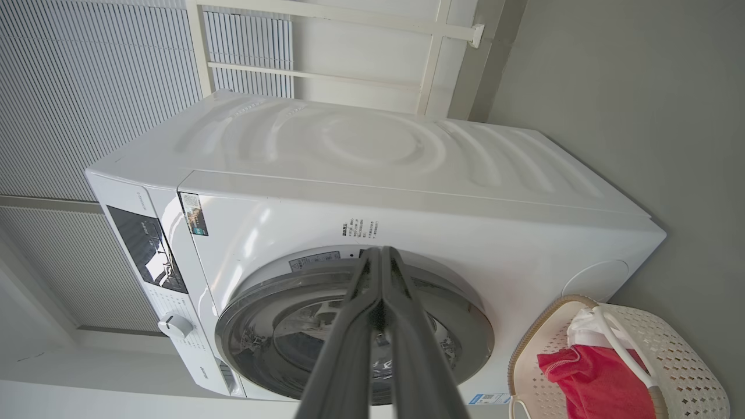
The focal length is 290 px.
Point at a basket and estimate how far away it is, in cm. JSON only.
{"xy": [687, 391], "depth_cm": 29.9}
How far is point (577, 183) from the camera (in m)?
0.497
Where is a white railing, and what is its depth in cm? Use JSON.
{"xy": [435, 28], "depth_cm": 101.7}
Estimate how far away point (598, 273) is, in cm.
43.8
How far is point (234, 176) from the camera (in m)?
0.402
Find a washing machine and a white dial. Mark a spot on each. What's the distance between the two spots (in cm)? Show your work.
Washing machine: at (270, 184), depth ≈ 39.3 cm
White dial: at (174, 325), depth ≈ 52.4 cm
Offset across the image ≈ 34.0 cm
Depth offset = 52.4 - 39.3 = 13.1 cm
Straight-line distance = √(offset across the image² + depth offset²) = √(34.0² + 13.1²) = 36.4 cm
